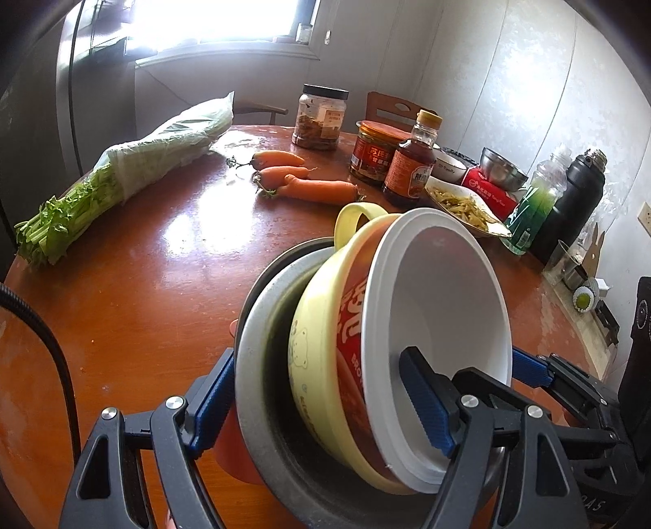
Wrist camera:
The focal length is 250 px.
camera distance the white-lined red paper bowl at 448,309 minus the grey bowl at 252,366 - 4.1 cm
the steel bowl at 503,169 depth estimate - 36.5 cm
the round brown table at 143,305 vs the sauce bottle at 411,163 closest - the round brown table
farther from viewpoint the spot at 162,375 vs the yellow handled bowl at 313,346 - the spot at 162,375
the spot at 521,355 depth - 11.7 cm
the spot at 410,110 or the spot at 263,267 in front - the spot at 263,267
